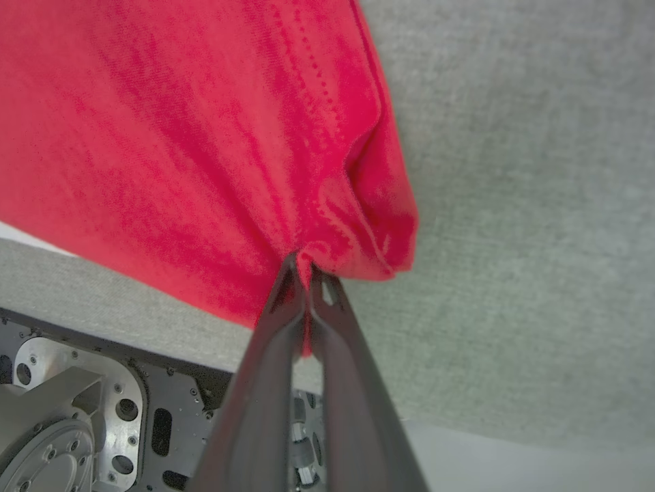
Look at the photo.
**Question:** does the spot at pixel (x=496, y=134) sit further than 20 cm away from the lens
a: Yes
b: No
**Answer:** b

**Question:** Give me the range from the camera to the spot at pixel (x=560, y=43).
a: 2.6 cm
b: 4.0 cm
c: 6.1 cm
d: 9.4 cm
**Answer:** d

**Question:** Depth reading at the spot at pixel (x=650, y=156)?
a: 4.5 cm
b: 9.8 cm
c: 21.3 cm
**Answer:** b

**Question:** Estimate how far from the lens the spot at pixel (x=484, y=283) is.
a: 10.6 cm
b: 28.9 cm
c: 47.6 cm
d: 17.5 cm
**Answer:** a

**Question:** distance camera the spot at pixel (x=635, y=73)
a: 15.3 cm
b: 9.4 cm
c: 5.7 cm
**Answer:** b

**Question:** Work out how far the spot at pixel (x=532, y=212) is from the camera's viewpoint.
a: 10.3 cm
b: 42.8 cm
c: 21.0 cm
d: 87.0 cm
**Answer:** a

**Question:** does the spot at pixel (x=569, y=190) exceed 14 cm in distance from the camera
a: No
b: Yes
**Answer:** a

